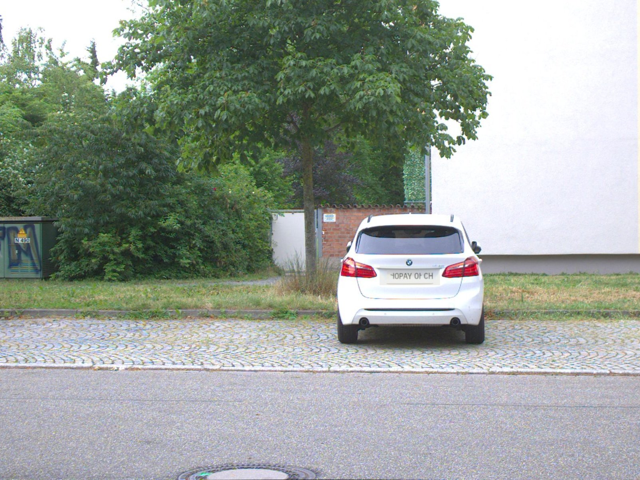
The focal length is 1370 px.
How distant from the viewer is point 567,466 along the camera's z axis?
7.92 metres

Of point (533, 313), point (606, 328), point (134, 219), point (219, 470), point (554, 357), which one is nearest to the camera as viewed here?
point (219, 470)

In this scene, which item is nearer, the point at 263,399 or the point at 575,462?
the point at 575,462

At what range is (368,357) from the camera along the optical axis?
15.4 metres

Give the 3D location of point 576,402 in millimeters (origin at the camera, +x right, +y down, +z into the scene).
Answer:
(2026, 1277, 10855)

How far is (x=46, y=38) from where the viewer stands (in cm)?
6121

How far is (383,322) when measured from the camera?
1619 cm

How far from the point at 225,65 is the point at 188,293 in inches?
206

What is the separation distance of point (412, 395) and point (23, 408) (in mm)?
3139

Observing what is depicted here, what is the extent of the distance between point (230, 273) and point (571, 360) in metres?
15.7

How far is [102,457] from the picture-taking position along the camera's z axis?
26.8 ft

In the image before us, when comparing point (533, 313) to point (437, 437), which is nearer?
point (437, 437)

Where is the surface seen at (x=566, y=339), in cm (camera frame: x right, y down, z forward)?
(305, 123, 1702)

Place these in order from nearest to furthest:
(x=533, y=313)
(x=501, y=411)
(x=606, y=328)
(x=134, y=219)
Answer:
(x=501, y=411) < (x=606, y=328) < (x=533, y=313) < (x=134, y=219)

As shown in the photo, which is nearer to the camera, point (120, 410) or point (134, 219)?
point (120, 410)

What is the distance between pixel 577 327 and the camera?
727 inches

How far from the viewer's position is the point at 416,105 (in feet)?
68.3

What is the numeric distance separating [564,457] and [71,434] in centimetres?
323

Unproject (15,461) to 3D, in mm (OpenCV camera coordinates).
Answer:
(-1788, 1287, 8025)

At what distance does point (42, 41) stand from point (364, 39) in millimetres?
42129

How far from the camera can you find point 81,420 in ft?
31.8

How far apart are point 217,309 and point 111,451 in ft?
39.3

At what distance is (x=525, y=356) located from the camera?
15450 millimetres
